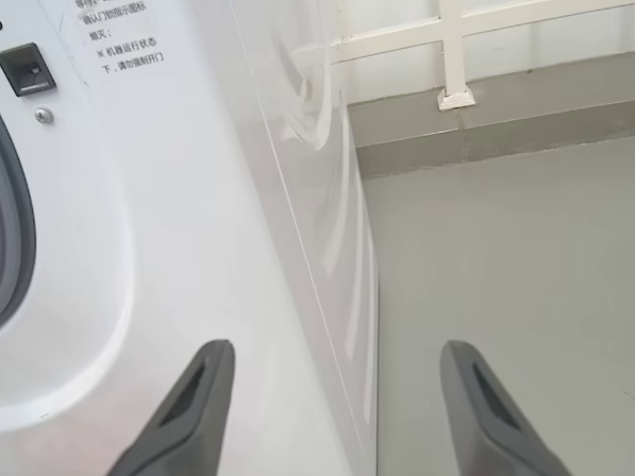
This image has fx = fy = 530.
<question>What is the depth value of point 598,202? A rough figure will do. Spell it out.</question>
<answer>Thirty-two inches</answer>
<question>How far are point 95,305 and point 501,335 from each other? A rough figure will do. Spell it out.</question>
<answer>Nineteen inches</answer>
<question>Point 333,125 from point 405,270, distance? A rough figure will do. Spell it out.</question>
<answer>Thirteen inches</answer>
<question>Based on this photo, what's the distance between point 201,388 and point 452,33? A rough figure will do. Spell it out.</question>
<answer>Forty-two inches</answer>
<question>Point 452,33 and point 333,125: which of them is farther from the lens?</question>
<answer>Point 452,33</answer>
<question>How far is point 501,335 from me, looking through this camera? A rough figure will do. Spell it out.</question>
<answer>Twenty-five inches</answer>
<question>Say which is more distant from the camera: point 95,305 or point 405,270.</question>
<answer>Point 405,270</answer>
